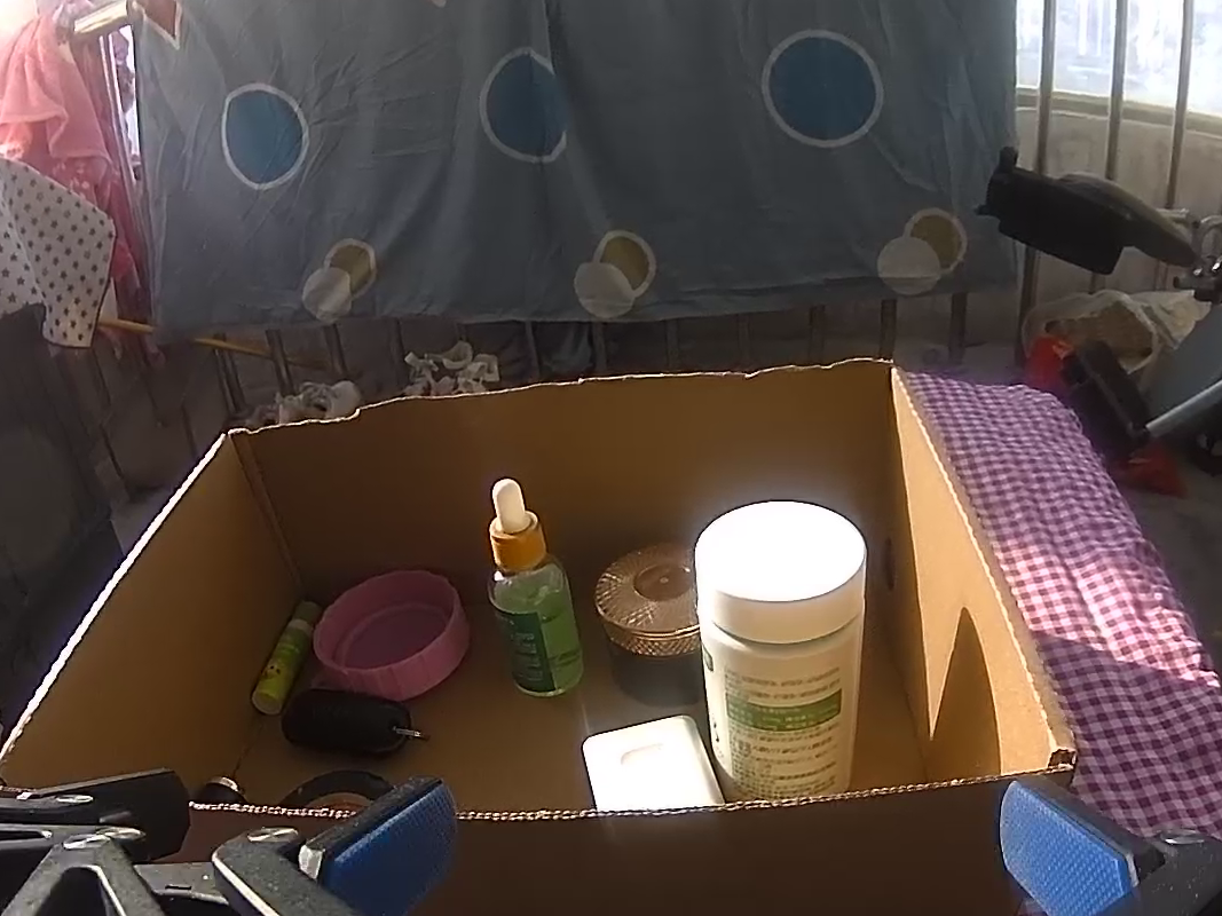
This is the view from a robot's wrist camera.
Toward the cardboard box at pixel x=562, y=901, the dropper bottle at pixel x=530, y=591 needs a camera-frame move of 1.3 inches right, 2.8 inches down and 4.7 inches back.
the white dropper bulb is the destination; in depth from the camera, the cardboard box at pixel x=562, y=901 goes farther
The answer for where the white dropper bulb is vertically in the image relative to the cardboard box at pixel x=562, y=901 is up.
